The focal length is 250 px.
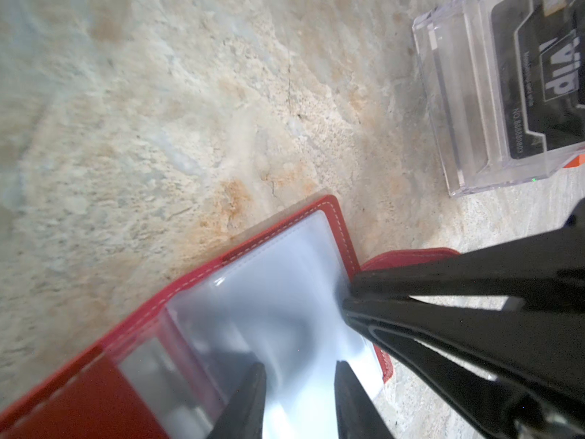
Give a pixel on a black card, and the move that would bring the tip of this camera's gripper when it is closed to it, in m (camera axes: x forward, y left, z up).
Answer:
(576, 75), offset (0.040, -0.152, 0.128)

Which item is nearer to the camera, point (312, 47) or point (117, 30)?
point (117, 30)

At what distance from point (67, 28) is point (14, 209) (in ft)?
0.154

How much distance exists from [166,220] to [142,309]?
1.06 inches

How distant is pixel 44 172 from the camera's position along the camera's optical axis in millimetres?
68

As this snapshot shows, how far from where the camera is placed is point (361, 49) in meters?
0.125

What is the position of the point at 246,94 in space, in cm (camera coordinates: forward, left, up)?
(9.6, 1.7, 4.4)

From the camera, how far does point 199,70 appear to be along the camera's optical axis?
0.287 ft

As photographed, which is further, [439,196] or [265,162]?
[439,196]

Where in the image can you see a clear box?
(456, 114)

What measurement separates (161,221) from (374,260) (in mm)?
101

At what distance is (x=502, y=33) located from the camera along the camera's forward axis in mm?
141

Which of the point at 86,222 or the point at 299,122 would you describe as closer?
the point at 86,222

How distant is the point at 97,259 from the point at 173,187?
2.9cm

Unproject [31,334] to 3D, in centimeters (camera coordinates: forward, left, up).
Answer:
(6.6, 6.9, -2.8)

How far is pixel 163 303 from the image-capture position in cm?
8.1

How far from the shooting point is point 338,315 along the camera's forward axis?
11.6cm

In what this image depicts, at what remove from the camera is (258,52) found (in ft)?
0.321

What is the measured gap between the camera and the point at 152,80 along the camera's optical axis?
8.0cm
